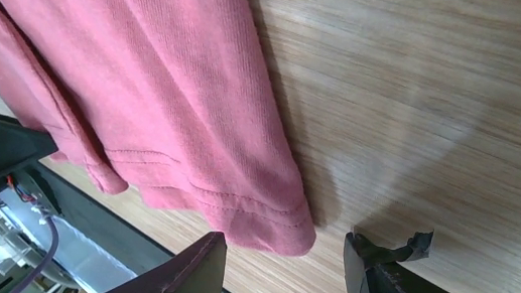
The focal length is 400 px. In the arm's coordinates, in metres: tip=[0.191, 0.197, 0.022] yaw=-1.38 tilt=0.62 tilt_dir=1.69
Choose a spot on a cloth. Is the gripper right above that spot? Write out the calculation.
Cloth: pixel (124, 53)
Spot straight below the gripper: (284, 237)
Offset right in the image ≈ -0.073 m
Offset up in the image ≈ 0.052 m
Image right, in the arm's axes = (cos(yaw), sin(yaw)) = (cos(-1.38), sin(-1.38)) = (0.190, -0.982)
Image up, in the arm's axes = (-sin(yaw), cos(yaw)) = (0.982, 0.190)
Move = offset right × image right + offset up × image up = -0.073 × (0.190, -0.982) + 0.052 × (0.982, 0.190) = (0.037, 0.082) m
Target = tip + move = (0.191, 0.197) + (0.037, 0.082) = (0.228, 0.279) m
Length of the move = √(0.037² + 0.082²) = 0.090 m
Lined up (within 0.02 m)? 0.090 ≥ 0.02, so no
